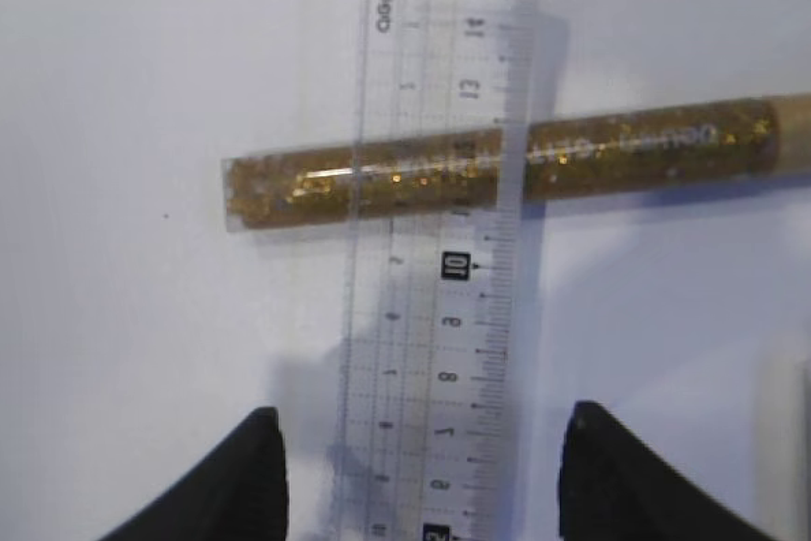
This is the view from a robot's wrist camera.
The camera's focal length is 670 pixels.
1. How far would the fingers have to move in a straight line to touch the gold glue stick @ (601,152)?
Something like 2.3 inches.
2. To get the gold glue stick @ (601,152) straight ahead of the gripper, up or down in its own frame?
The gripper should go up.
